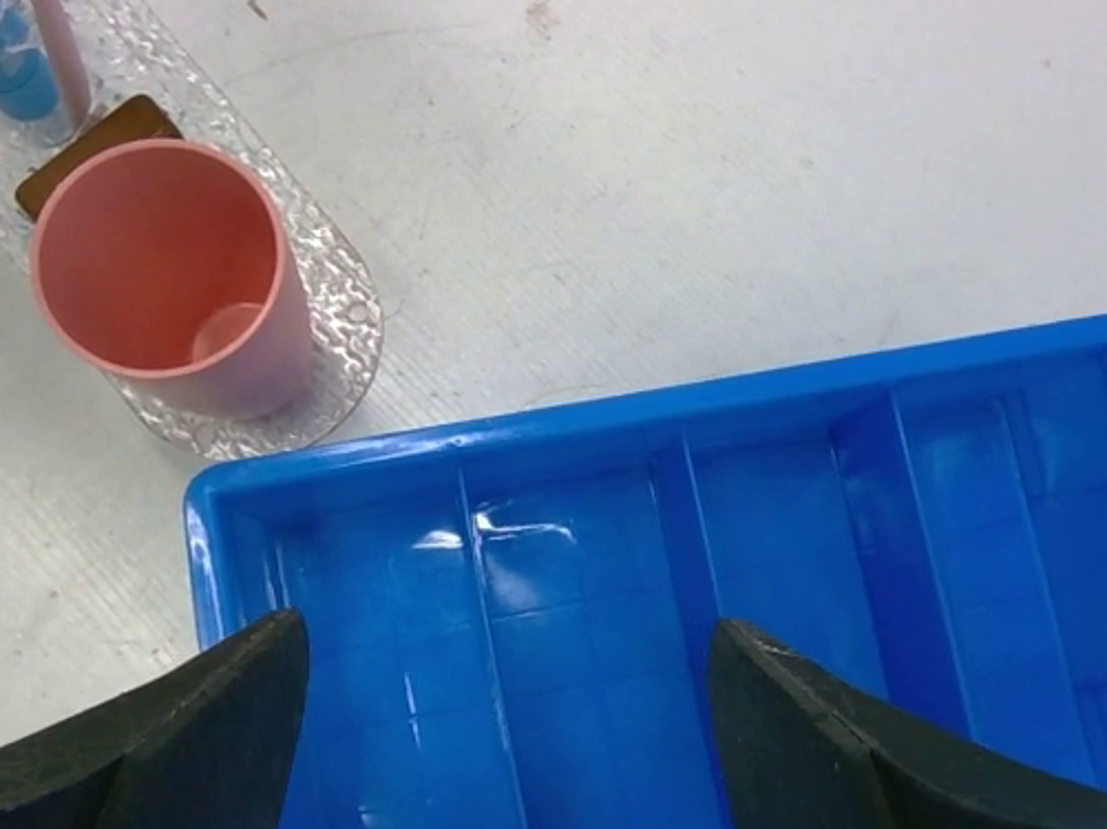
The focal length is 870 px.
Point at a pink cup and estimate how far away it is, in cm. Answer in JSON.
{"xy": [164, 275], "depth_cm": 32.8}
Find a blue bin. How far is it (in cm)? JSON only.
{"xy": [971, 520], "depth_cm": 38.1}
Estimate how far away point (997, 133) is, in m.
0.407
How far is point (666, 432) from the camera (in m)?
0.315
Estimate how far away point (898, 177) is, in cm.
40.2
